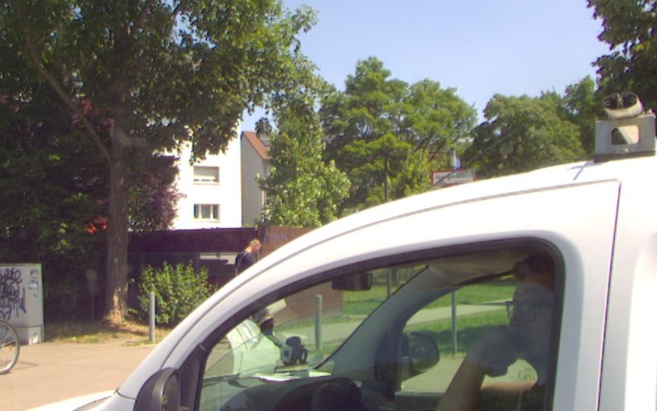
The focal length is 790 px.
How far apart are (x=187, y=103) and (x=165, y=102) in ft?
5.14

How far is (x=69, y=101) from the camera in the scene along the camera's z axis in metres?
15.2

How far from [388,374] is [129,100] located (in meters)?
13.5

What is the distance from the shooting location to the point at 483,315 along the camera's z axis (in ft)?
6.06

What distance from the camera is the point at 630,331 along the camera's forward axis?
5.35 feet

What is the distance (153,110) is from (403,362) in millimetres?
13072

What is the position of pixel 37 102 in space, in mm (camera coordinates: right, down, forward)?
(-6670, -2292, 17589)

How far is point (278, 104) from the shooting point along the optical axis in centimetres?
1905

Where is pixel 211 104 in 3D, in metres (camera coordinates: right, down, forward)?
(-2.23, -1.80, 14.86)

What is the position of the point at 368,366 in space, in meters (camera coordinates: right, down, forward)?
(0.16, 0.66, 3.39)

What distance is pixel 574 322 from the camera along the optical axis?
163 cm

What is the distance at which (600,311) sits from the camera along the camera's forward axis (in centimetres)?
161

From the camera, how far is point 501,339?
6.28 feet

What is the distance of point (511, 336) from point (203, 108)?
48.7ft

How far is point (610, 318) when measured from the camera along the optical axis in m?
1.65

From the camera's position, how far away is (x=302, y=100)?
17.9 meters
